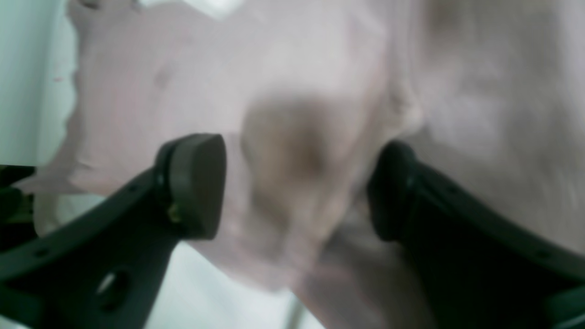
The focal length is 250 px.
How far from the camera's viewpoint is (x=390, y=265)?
116 millimetres

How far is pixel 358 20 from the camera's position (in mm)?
132

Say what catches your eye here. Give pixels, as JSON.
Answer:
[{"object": "blurred T-shirt", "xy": [296, 68]}]

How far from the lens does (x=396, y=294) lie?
0.369 ft

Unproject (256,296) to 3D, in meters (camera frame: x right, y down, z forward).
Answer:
(-0.023, 0.085, 0.160)

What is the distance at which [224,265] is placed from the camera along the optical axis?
0.586ft

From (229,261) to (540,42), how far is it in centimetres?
19.6

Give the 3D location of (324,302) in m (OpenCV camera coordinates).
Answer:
(0.017, 0.072, 0.131)

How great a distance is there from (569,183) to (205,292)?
21.3 centimetres

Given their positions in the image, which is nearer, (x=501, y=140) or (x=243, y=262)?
(x=501, y=140)

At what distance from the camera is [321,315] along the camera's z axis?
0.131 metres

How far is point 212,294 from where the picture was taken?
0.606ft

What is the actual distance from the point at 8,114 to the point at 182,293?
0.667 m

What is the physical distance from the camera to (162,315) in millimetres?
219

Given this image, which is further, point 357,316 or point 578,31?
point 357,316

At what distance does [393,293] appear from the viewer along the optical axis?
11.3cm

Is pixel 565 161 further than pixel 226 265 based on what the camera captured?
No

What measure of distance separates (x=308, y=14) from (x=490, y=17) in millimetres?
92
